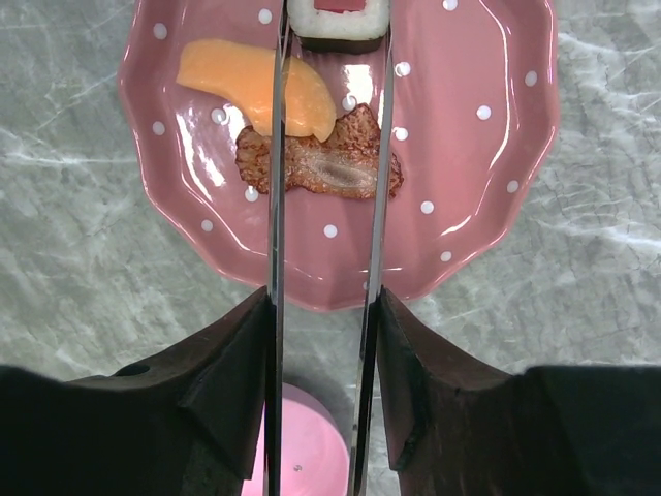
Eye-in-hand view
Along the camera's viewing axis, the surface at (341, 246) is 209 millimeters out.
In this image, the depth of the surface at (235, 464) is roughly 85 millimeters.
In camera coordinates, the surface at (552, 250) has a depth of 217 millimeters.
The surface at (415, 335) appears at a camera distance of 97 millimeters.
